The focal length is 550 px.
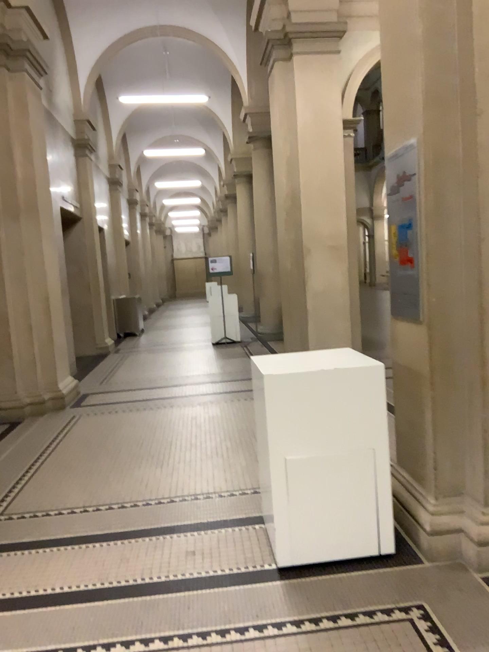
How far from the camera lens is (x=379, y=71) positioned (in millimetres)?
3102

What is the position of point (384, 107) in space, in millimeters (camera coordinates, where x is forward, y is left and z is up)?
(3014, -768, 1199)

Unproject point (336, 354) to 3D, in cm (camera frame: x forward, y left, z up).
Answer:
(287, -48, -16)

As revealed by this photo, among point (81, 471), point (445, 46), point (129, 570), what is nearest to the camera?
point (445, 46)

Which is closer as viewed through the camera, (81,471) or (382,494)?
(382,494)

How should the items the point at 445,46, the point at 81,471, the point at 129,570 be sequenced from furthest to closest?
the point at 81,471
the point at 129,570
the point at 445,46

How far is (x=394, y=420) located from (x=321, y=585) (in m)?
1.01

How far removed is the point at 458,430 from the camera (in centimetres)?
273

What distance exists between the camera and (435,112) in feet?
8.55

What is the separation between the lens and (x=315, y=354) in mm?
2896

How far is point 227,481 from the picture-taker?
12.8ft

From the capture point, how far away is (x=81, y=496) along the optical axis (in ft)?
12.4

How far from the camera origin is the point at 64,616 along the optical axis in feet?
8.07

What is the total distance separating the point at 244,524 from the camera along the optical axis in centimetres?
322

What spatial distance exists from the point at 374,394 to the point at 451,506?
0.72 m

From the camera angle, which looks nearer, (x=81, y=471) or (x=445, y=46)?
(x=445, y=46)

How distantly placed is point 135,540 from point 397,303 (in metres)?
2.00

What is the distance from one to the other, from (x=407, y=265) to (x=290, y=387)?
914mm

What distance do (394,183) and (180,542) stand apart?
2267 millimetres

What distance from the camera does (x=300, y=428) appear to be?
2.64 metres

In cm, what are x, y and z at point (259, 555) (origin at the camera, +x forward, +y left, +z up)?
(287, -8, -122)

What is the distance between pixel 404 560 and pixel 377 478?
44 centimetres
